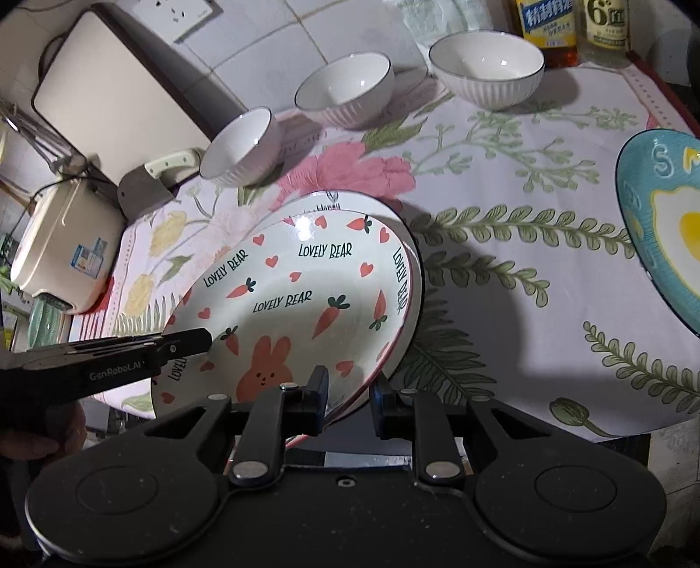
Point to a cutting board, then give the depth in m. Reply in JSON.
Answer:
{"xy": [110, 88], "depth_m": 0.313}

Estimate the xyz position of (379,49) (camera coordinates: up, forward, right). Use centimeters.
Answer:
(33.5, 33.2, 4.5)

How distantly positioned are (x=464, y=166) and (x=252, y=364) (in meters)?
0.242

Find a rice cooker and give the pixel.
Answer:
(66, 245)

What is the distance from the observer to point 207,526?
4.1 cm

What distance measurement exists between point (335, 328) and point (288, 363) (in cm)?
3.6

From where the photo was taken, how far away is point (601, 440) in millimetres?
148

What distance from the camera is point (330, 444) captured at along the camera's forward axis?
0.231 metres

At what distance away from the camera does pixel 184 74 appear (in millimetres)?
354

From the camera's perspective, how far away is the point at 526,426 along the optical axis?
0.234 ft

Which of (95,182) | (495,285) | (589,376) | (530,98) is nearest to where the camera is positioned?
(589,376)

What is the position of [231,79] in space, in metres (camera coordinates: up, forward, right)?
(0.330, 0.376, -0.168)

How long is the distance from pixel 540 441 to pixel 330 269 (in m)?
0.171

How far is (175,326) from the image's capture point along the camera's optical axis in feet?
0.734

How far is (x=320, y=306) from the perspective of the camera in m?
0.205

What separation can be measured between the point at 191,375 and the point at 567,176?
333 millimetres

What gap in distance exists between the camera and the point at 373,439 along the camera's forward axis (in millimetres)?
219

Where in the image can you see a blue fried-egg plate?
(665, 219)

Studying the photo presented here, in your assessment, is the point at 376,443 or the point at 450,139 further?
the point at 450,139

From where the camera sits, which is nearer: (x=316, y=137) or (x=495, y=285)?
(x=495, y=285)
